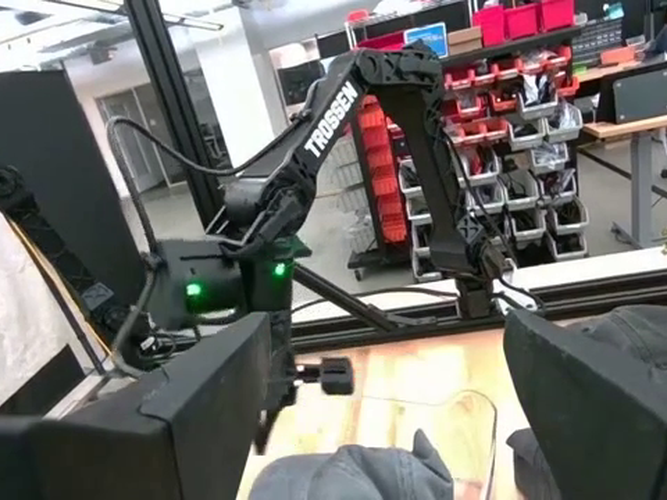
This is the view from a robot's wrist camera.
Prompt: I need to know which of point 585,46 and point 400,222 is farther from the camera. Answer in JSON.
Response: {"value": "point 585,46"}

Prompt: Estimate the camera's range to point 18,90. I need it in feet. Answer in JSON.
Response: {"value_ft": 8.3}

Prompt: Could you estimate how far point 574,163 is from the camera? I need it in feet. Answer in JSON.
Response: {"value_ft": 7.0}

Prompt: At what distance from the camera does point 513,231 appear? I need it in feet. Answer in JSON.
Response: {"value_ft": 7.5}

